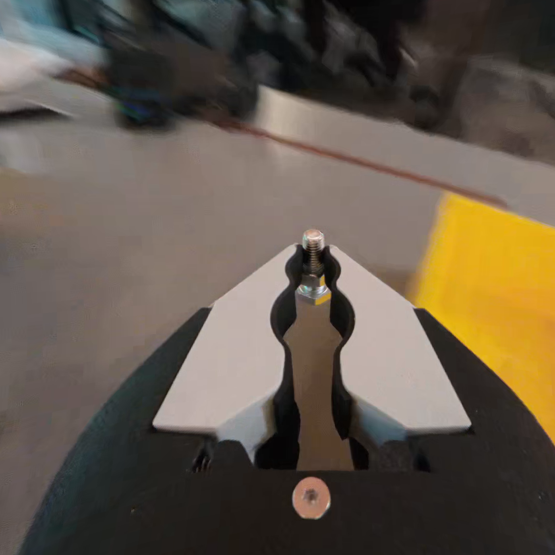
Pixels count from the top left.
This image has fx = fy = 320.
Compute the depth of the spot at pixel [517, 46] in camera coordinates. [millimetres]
The spot at pixel [517, 46] sits about 2784 mm away.
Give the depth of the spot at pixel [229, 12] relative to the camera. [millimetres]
2685 mm from the camera.
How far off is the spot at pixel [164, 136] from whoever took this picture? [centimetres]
Its depth is about 51.4 cm.
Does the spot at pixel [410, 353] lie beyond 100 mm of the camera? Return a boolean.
False
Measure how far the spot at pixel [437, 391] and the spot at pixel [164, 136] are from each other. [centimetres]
roughly 54.7 cm
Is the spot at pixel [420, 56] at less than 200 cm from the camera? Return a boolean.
False
